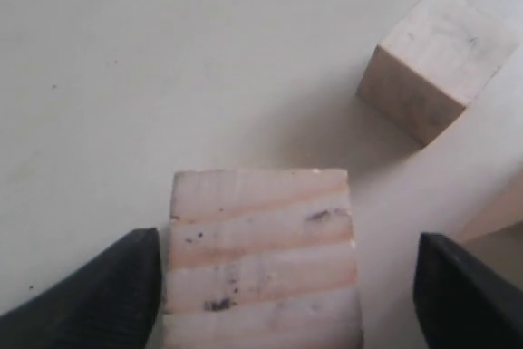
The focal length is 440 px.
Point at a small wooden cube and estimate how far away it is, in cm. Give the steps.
Location: (260, 282)
Endpoints: (168, 266), (356, 263)
Apparent span = √((356 − 168)² + (266 − 263)²) = 188 px
Actual span ≈ 4.6 cm
Distance from the camera = focal length × actual span / apparent span = 440 × 4.6 / 188 = 10.8 cm
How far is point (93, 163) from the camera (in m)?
0.17
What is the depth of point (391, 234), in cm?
17.4
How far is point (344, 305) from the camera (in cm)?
10.7
